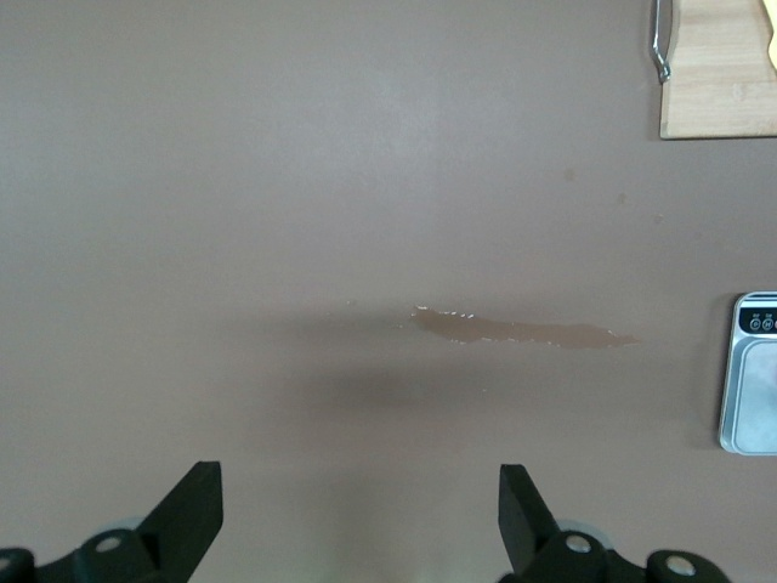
### how much further does the gripper need to advance to be level with the thin brownish spill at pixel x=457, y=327
Reply in plain English.
Around 41.3 centimeters to go.

### Lateral offset, tool tip to the thin brownish spill? Reply in plain English.
It's 8.9 centimeters to the right.

